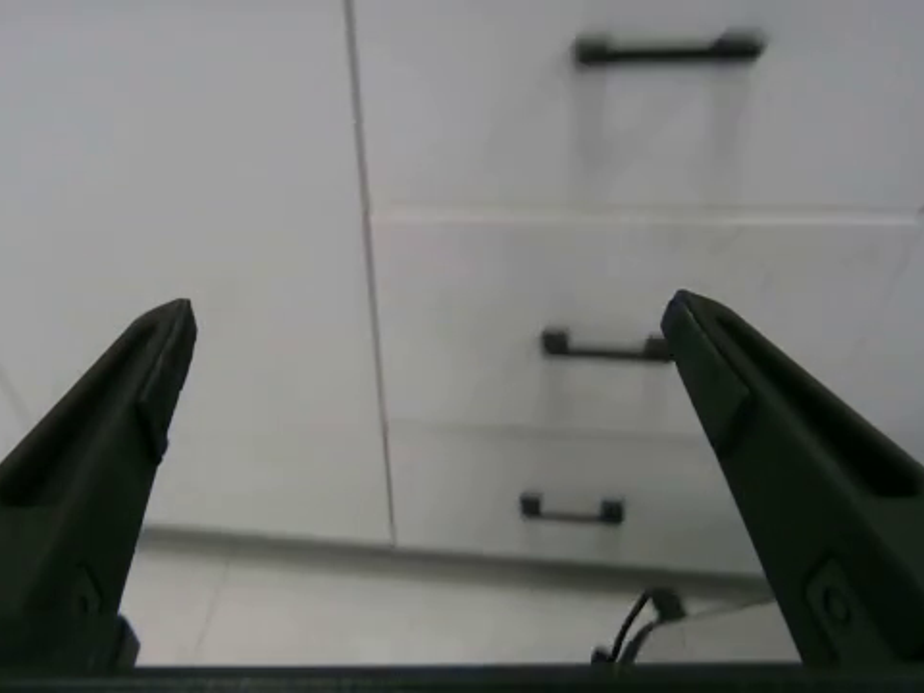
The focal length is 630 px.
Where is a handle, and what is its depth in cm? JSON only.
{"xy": [740, 45], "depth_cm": 35.0}
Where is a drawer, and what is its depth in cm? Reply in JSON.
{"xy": [821, 128], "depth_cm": 38.8}
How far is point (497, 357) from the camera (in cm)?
52.1
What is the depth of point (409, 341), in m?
0.521
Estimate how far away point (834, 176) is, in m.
0.405
